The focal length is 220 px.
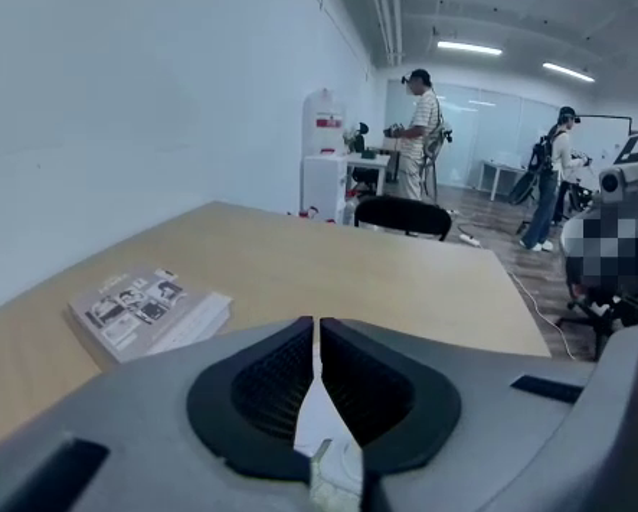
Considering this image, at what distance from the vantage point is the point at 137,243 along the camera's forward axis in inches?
20.37

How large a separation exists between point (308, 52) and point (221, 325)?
1.83m

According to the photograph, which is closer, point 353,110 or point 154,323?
point 154,323

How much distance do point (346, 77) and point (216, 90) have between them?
222.6 cm

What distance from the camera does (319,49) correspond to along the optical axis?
51.30 inches

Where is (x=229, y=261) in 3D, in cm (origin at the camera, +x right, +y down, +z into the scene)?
(-20.6, 1.8, 49.1)

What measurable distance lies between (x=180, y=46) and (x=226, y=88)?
27.1cm

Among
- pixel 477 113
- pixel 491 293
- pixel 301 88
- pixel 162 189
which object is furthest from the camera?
pixel 477 113

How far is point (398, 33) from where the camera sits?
225.6 centimetres

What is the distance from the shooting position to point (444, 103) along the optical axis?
11.928ft

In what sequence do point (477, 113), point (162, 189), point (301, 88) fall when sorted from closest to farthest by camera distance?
point (162, 189) → point (301, 88) → point (477, 113)

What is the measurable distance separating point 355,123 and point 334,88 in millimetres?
1118

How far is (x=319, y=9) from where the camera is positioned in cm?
109.4

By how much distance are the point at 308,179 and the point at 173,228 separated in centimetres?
116.9

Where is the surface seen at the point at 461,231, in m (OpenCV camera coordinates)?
(1.814, -0.250, 2.497)

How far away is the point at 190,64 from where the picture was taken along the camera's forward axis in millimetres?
509

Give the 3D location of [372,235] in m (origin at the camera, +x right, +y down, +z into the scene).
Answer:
(0.159, -0.057, 0.639)

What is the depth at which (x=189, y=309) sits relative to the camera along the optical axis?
1.028 feet

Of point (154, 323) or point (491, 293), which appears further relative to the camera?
point (491, 293)

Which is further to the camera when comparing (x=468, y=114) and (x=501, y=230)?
(x=468, y=114)

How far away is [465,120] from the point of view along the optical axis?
3.65 meters

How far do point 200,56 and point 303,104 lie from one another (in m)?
0.96

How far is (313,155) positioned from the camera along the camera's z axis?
5.025ft
